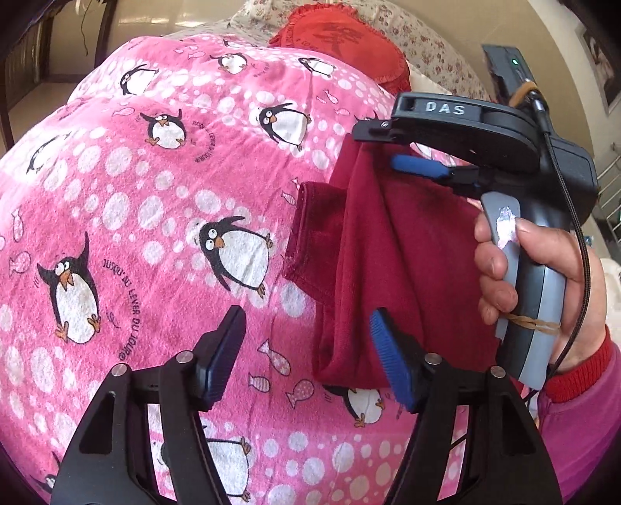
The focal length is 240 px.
Q1. Tell me the distance between the camera and the point at (293,186). (Unit: millimetres) Digits only.
A1. 200

Q2. What's the camera depth reading for the point at (338,373) in millimetres? Digits only.
A2. 130

Q3. From the viewpoint of this shot, is the point at (496,303) under 200 mm away? Write 1 for yes and 0 for no.
A3. 1

Q4. Estimate how far from the lens the point at (369,431) is. (Unit: millimetres) Digits only.
A4. 136

Q5. Does the point at (413,104) or the point at (170,424) sit farther from the camera?
A5. point at (413,104)

Q6. What's the range from the camera to the point at (111,280) in millimetres? Digits only.
A6. 101

